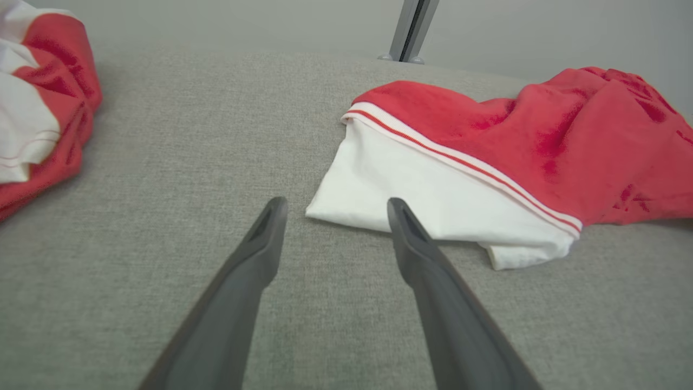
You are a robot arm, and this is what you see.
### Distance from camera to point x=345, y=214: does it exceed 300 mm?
No

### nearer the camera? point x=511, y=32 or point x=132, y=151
Going with point x=132, y=151.

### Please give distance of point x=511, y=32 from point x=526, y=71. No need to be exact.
124 mm

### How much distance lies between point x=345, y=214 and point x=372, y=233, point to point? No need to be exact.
Around 20 mm, point to point.

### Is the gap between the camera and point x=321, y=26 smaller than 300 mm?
No

